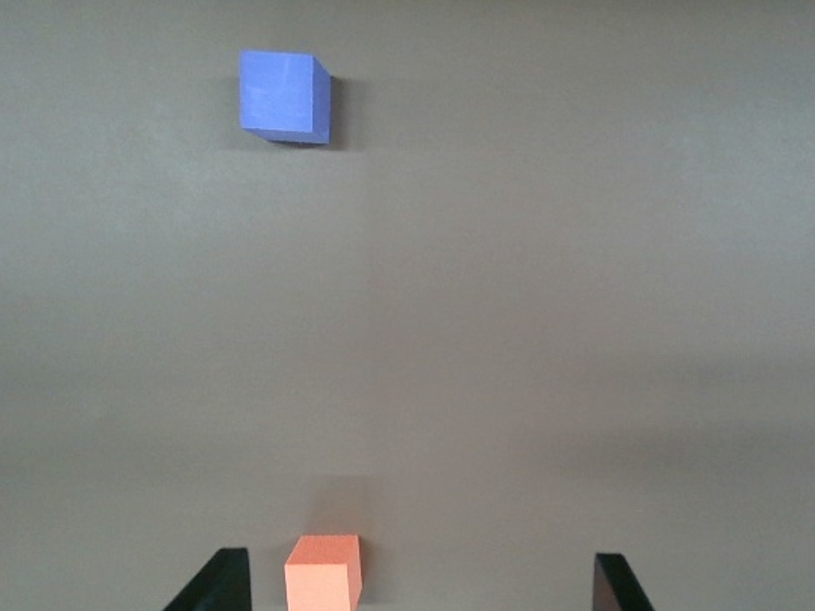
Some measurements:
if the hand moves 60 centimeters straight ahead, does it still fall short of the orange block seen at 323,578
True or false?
false
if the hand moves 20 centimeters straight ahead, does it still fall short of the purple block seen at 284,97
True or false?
true
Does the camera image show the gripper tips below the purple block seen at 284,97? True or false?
true
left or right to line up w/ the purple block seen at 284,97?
left
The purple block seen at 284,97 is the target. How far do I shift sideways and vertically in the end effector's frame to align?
13.3 centimeters to the left / 22.8 centimeters up
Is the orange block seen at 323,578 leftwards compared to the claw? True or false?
true
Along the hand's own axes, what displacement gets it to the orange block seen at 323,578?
12.1 centimeters to the left / 20.1 centimeters down / 36.9 centimeters forward
